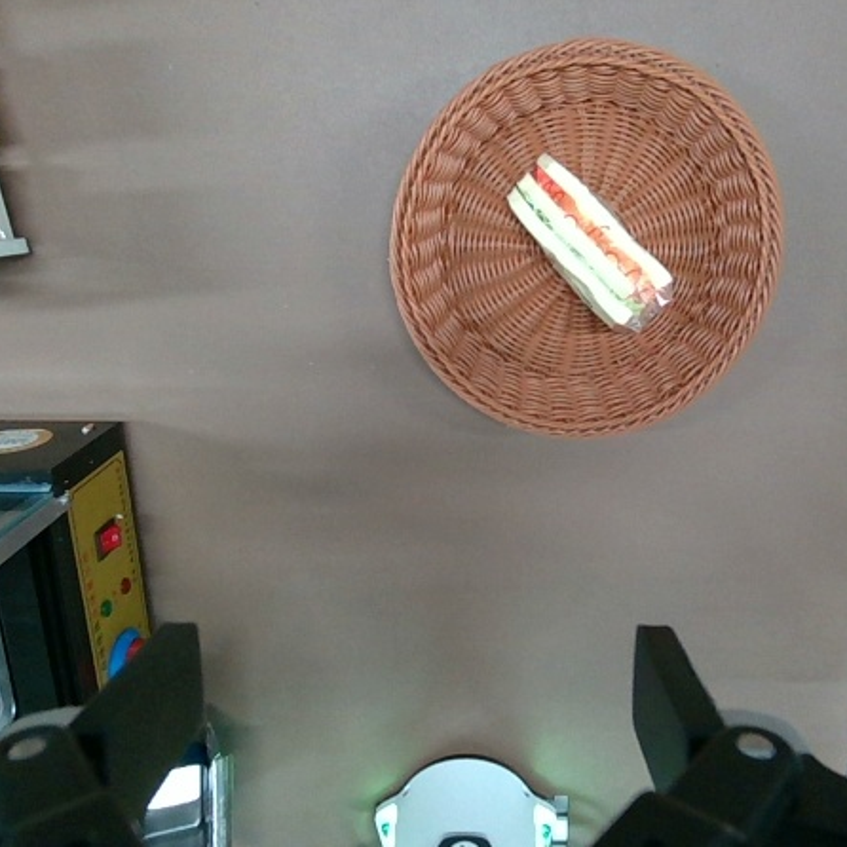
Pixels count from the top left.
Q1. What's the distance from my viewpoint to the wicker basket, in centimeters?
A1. 56.8

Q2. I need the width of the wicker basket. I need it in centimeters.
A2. 29.2

